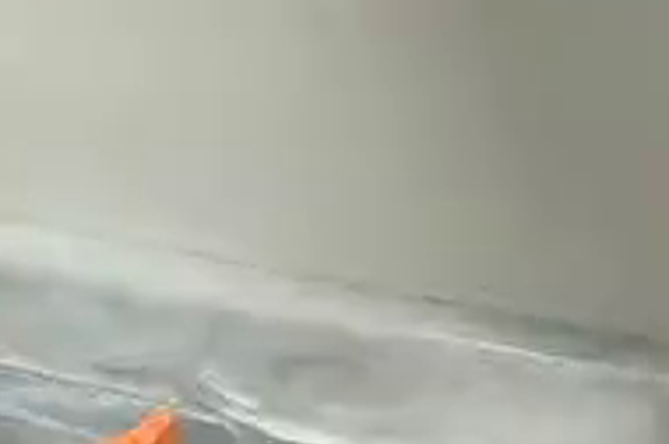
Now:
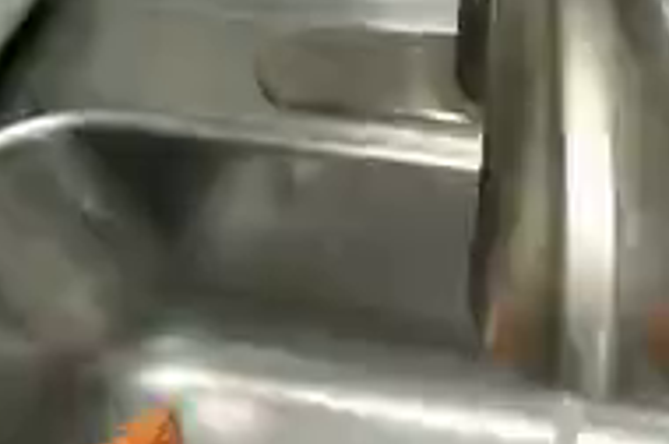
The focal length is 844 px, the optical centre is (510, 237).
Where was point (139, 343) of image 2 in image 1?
out of view
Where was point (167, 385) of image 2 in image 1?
out of view
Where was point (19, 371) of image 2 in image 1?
out of view
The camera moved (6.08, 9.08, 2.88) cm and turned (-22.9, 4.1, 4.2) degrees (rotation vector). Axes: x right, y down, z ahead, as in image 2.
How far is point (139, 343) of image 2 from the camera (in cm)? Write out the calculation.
Same point in image 1: out of view, so can't triangulate
Depth by eye ≈ 53.3 cm
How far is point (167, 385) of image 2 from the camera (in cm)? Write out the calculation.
Same point in image 1: out of view, so can't triangulate
Depth by eye ≈ 54.3 cm
